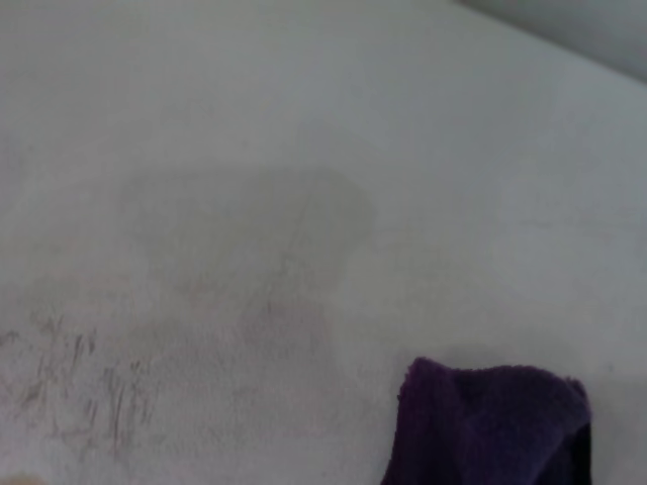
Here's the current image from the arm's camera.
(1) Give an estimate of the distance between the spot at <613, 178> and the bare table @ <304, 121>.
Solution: 17.1 cm
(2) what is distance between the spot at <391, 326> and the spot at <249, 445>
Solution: 8.1 cm
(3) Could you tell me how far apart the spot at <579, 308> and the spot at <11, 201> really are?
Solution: 28.0 cm
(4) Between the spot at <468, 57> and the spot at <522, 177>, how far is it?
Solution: 8.5 cm
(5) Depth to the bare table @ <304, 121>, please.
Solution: 33.1 cm
